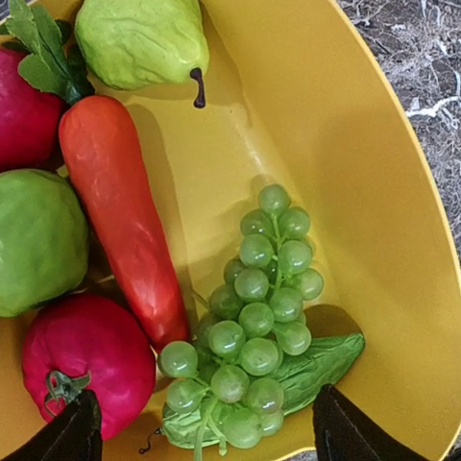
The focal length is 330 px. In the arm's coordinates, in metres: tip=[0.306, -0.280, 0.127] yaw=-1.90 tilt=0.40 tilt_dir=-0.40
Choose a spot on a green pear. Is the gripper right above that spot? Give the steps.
Green pear: at (137, 43)
Where the gripper would land: (203, 329)
Offset right in the image: about -0.028 m
Offset up in the image: about 0.140 m
Image right, in the arm's axes = (cos(yaw), sin(yaw)) = (cos(-1.90), sin(-1.90)) = (-0.323, -0.946)
Image up, in the arm's axes = (-sin(yaw), cos(yaw)) = (0.946, -0.323)
Move = offset right * image right + offset up * image up = -0.028 * (-0.323, -0.946) + 0.140 * (0.946, -0.323) = (0.141, -0.019) m
Target = tip + move = (0.306, -0.280) + (0.141, -0.019) = (0.447, -0.299) m
Length of the move = sqrt(0.141^2 + (-0.019)^2) = 0.142 m
Lined up (within 0.02 m)? 0.142 >= 0.02, so no
